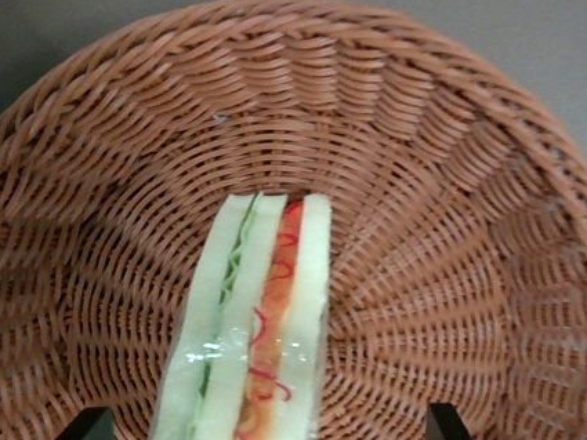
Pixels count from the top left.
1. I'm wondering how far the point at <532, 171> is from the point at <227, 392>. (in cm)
approx. 14.2 centimeters
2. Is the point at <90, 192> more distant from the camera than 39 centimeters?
no
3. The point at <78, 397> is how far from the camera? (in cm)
approx. 26.7 centimeters
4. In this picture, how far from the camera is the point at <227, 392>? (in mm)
approx. 178 millimeters
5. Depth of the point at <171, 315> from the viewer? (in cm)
approx. 25.7 centimeters
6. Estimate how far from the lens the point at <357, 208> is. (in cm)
approx. 24.4 centimeters
